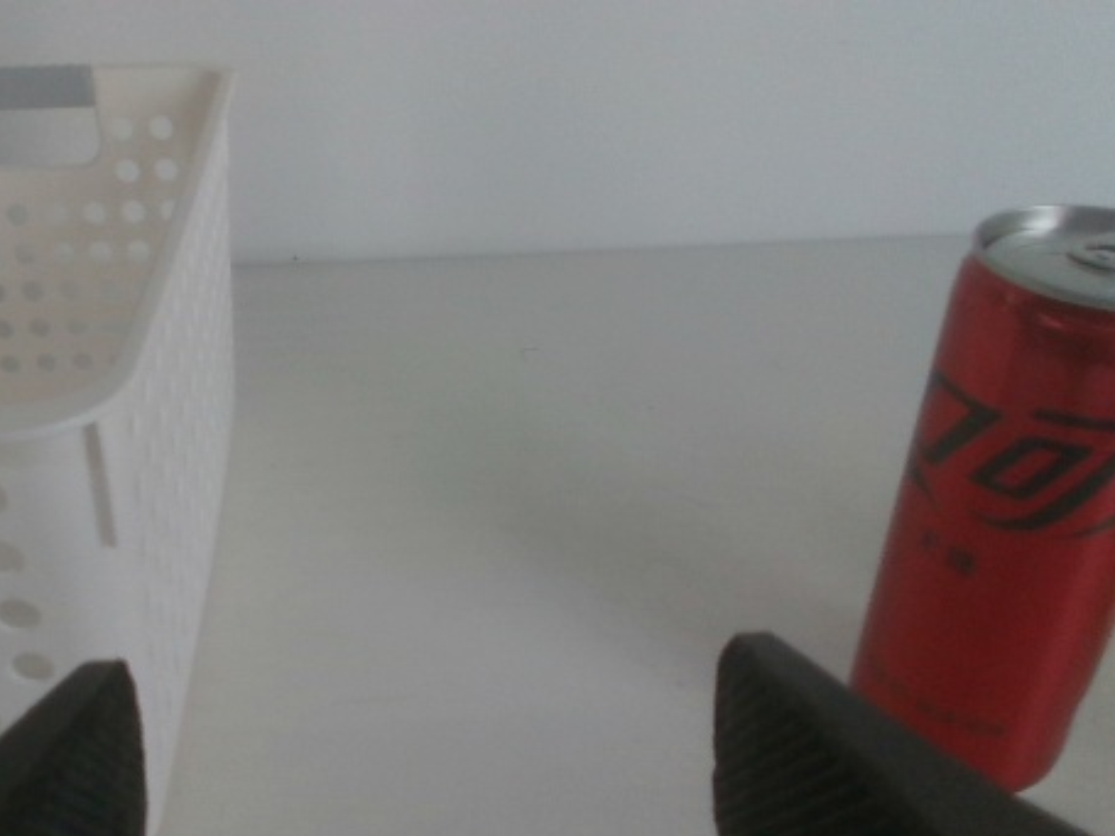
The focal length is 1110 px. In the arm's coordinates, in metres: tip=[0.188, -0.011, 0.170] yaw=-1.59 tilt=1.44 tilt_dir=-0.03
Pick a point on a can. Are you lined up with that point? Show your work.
Can: pixel (1030, 491)
Spot straight below the gripper: below the picture
Error right in the picture ≈ 0.126 m
Error up in the picture ≈ 0.105 m
Picture right, in the arm's axes = (cos(yaw), sin(yaw)) = (cos(-1.59), sin(-1.59)) = (-0.019, -1.000)
Picture up, in the arm's axes = (-sin(yaw), cos(yaw)) = (1.000, -0.019)
Move = error right · picture right + error up · picture up = 0.126 · (-0.019, -1.000) + 0.105 · (1.000, -0.019) = (0.103, -0.128) m
Target = tip + move = (0.188, -0.011) + (0.103, -0.128) = (0.291, -0.139) m
Distance to move = √(0.103² + (-0.128)²) = 0.164 m
Lined up (within 0.02 m)? 0.164 ≥ 0.02, so no
